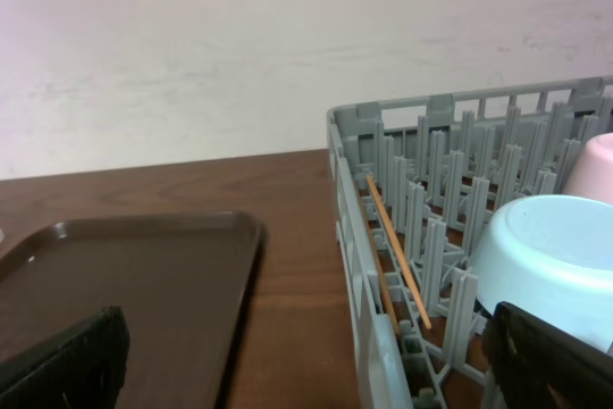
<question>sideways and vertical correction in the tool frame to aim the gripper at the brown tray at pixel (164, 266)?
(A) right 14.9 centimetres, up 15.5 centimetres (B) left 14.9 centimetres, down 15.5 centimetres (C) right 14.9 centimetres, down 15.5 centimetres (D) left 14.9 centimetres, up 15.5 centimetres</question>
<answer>(B) left 14.9 centimetres, down 15.5 centimetres</answer>
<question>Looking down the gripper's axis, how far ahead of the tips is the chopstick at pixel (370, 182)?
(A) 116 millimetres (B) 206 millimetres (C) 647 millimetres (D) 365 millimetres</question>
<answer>(D) 365 millimetres</answer>
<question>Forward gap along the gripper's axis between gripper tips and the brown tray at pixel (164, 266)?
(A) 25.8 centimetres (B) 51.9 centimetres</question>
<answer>(A) 25.8 centimetres</answer>
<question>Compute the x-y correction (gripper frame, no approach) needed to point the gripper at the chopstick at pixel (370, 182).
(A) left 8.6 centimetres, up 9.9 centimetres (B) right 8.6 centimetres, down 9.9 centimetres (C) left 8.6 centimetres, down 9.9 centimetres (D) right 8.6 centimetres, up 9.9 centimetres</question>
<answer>(B) right 8.6 centimetres, down 9.9 centimetres</answer>
